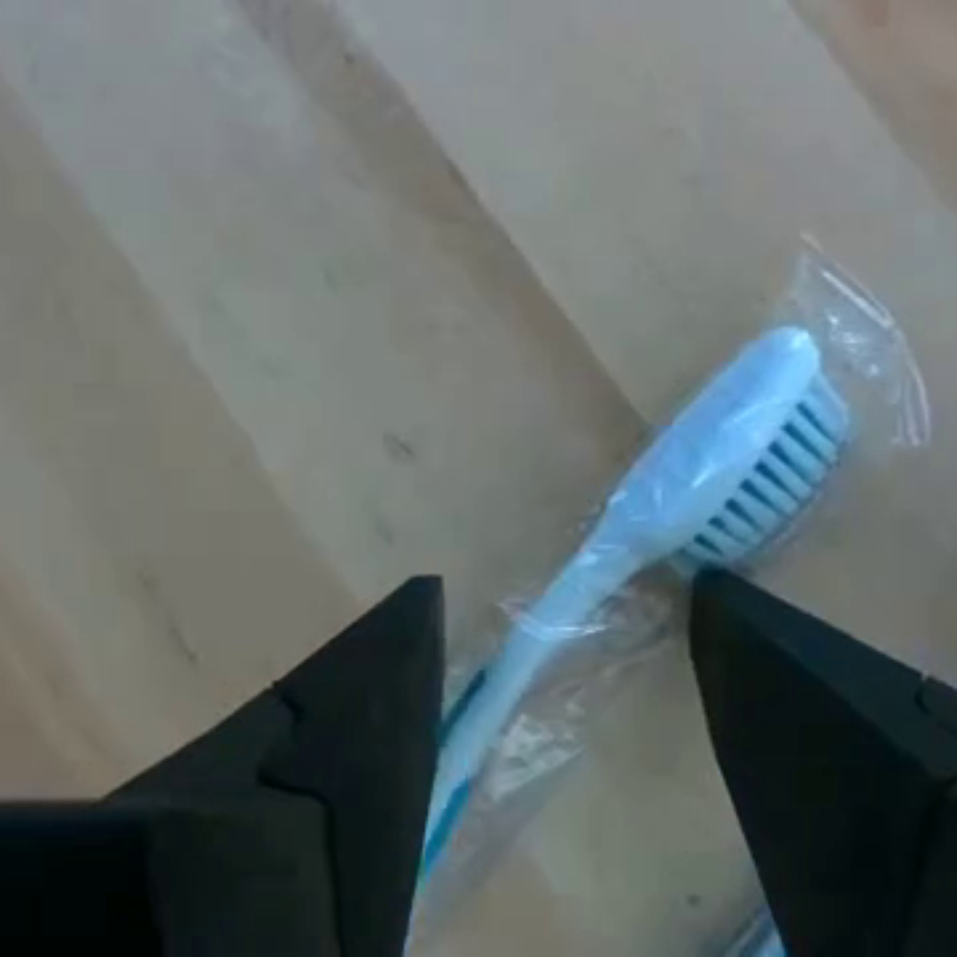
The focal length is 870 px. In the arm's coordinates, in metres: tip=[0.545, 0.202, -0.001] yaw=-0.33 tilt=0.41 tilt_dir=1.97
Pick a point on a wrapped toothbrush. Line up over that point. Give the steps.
Wrapped toothbrush: pixel (684, 511)
Going straight down, the gripper lands at: (589, 615)
Gap right in the image ≈ 0.012 m
Gap up in the image ≈ 0.015 m
Image right, in the arm's axes = (cos(yaw), sin(yaw)) = (cos(-0.33), sin(-0.33)) = (0.946, -0.324)
Image up, in the arm's axes = (-sin(yaw), cos(yaw)) = (0.324, 0.946)
Move = gap right × image right + gap up × image up = 0.012 × (0.946, -0.324) + 0.015 × (0.324, 0.946) = (0.016, 0.010) m
Goal = tip + move = (0.545, 0.202) + (0.016, 0.010) = (0.561, 0.212) m
Distance to move = √(0.016² + 0.010²) = 0.019 m
Lined up to begin with (within 0.02 m)? 0.019 < 0.02, so yes
